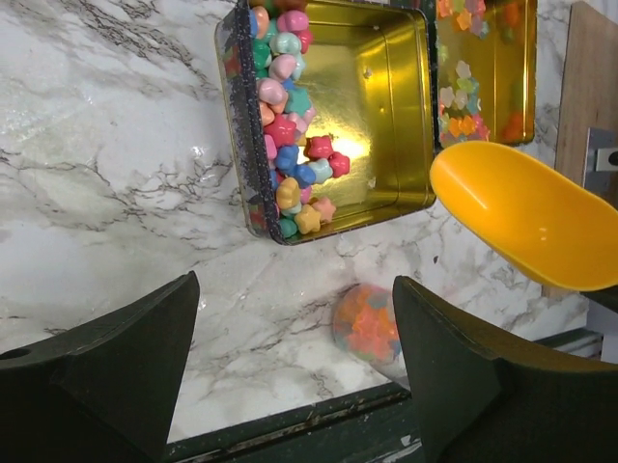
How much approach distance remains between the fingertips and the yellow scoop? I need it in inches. 2.8 inches
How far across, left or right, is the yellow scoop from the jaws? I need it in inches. right by 6.0 inches
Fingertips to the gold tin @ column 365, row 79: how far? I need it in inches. 10.6 inches
